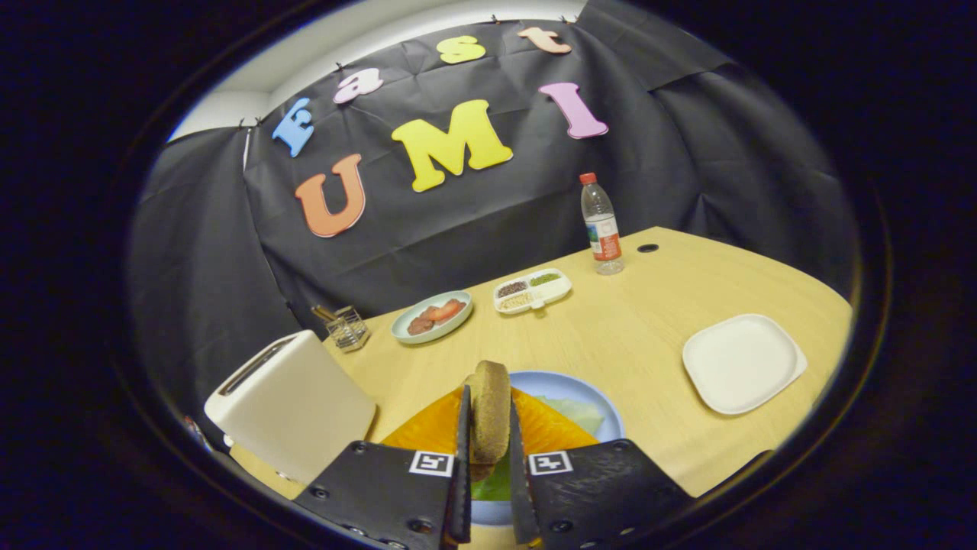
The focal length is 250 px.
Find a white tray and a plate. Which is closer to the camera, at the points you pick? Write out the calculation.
White tray: pixel (551, 291), depth ≈ 47.3 cm
Plate: pixel (398, 329), depth ≈ 52.5 cm
Comparison: 47.3 < 52.5
Answer: white tray
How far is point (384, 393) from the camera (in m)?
0.330
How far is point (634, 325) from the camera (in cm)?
29.6
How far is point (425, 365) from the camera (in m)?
0.387
